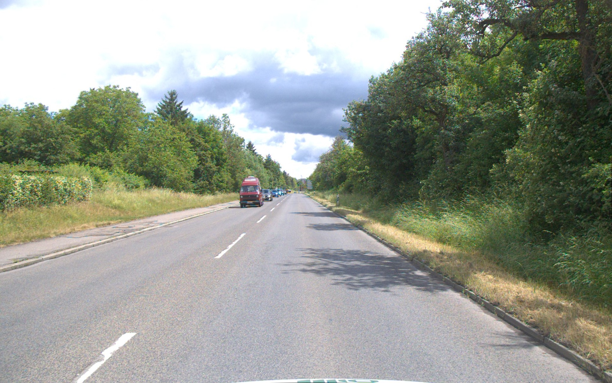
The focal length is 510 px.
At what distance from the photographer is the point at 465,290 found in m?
7.81

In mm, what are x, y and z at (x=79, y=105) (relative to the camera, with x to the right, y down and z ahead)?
(-30824, -10498, 68532)

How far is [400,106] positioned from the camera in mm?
21944

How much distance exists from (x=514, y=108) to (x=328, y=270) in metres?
11.4

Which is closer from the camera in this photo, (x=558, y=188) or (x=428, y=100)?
(x=558, y=188)

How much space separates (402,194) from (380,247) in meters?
19.2

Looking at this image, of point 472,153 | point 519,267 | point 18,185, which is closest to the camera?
point 519,267

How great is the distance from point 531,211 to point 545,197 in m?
0.74

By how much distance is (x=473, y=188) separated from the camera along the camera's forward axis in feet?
66.5

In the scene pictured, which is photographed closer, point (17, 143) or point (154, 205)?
point (154, 205)

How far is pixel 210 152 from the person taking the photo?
214 feet

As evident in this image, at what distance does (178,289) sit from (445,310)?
3880 mm

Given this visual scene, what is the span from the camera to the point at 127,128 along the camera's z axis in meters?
66.5

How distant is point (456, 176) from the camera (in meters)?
21.4

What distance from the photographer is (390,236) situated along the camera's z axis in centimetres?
1457

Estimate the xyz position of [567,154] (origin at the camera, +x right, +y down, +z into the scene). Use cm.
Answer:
(573, -72, 1147)

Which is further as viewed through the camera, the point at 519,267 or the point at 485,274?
the point at 519,267

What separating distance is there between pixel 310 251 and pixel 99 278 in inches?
203

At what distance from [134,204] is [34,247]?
20.7 metres

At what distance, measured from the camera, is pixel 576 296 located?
7937 mm

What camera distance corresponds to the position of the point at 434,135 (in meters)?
25.3

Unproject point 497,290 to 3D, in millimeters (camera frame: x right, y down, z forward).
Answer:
(2575, 1340, 7122)

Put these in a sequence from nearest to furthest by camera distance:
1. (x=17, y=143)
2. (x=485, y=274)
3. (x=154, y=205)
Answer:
(x=485, y=274), (x=154, y=205), (x=17, y=143)
